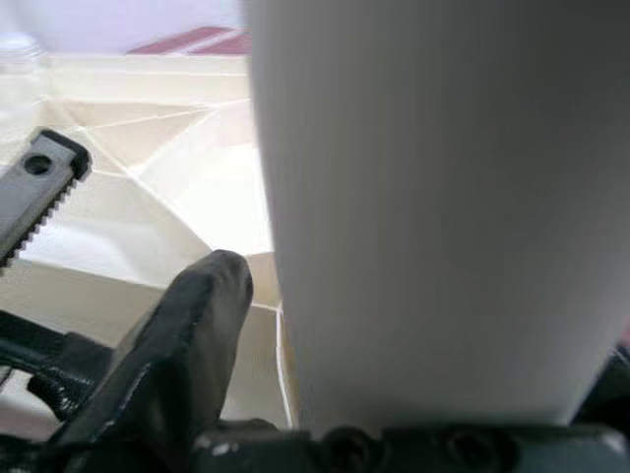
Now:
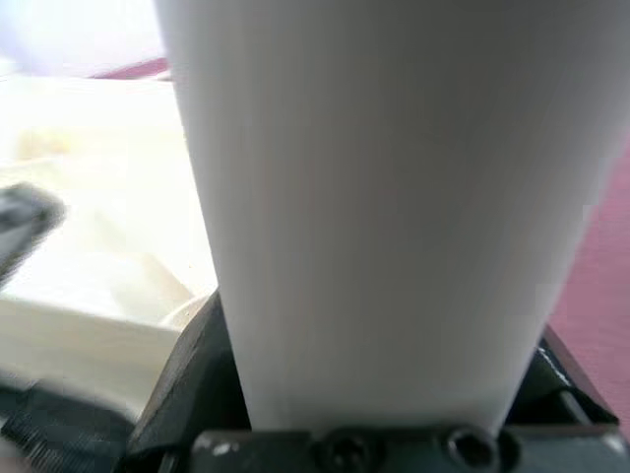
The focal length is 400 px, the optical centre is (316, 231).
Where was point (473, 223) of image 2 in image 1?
out of view
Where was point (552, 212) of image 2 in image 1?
out of view
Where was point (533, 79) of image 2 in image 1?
out of view
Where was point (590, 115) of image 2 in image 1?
out of view
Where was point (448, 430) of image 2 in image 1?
on the gripper
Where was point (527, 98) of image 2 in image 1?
out of view
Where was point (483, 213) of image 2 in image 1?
out of view
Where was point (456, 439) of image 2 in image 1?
on the gripper
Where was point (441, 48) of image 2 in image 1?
out of view
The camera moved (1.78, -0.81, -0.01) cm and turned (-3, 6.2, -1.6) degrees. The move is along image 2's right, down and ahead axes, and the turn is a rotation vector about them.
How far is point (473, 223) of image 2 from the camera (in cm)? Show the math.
Same point in image 1: out of view, so can't triangulate
Depth by eye: about 4.9 cm
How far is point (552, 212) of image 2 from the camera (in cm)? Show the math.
Same point in image 1: out of view, so can't triangulate
Depth by eye: about 5.0 cm
